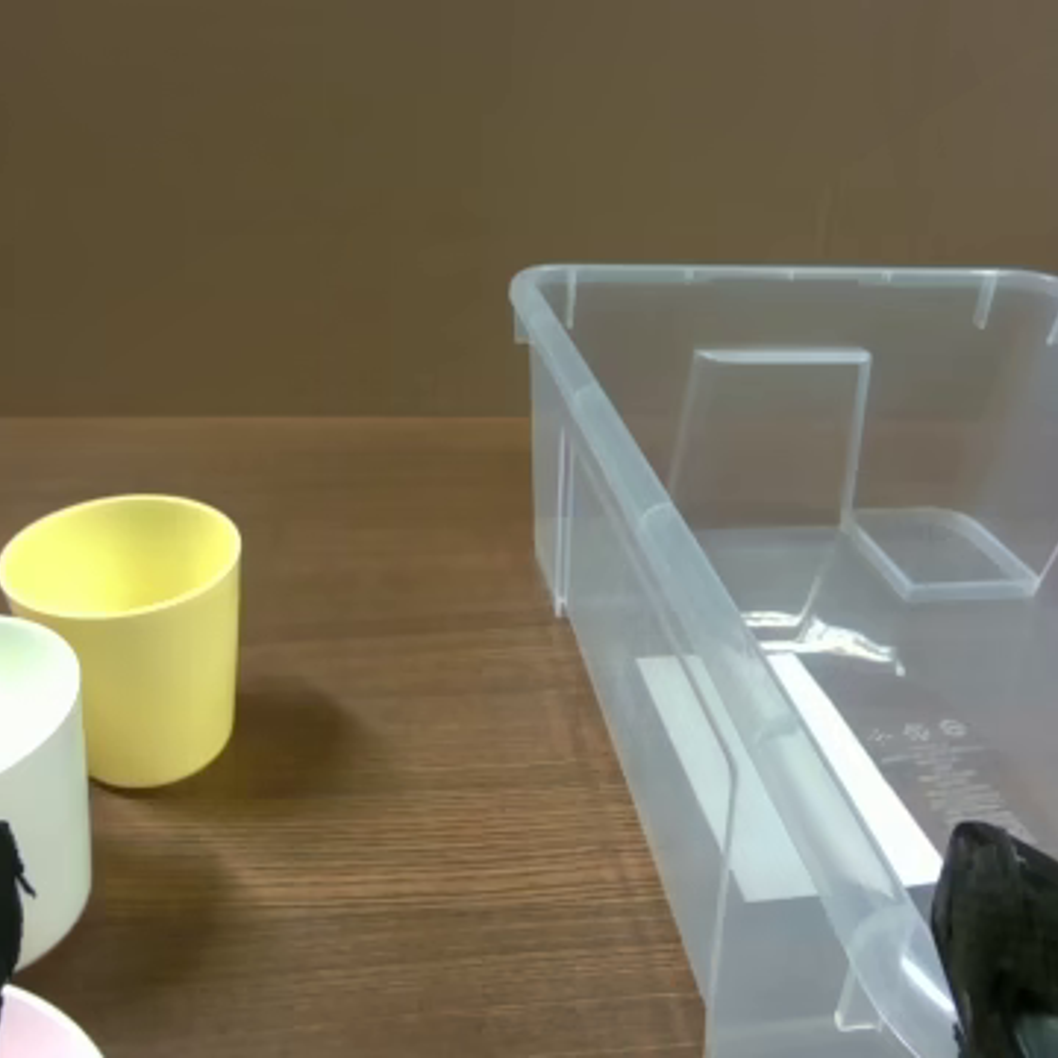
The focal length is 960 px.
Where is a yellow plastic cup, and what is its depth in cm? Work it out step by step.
Location: (119, 571)
Endpoints: (91, 501), (214, 758)
Apparent size = √((214 − 91)² + (758 − 501)²) = 285 px
Actual size ≈ 10.1 cm
Distance from the camera = focal length × actual size / apparent size = 960 × 10.1 / 285 = 34.0 cm
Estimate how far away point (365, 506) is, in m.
0.516
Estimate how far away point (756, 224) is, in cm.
57.7
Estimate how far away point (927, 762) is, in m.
0.356
